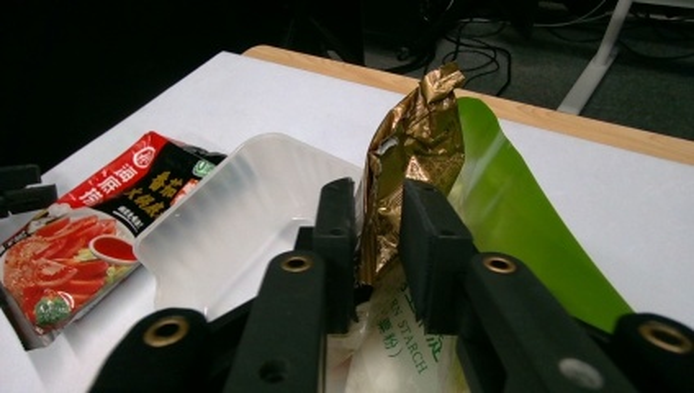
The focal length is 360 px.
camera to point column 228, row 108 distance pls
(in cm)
46.5 cm
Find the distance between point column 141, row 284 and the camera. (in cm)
31.3 cm
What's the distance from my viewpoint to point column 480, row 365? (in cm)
6.7 cm
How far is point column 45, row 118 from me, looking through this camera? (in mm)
808 mm
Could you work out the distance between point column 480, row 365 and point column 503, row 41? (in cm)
186.5 cm
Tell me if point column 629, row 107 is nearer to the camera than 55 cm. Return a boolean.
False
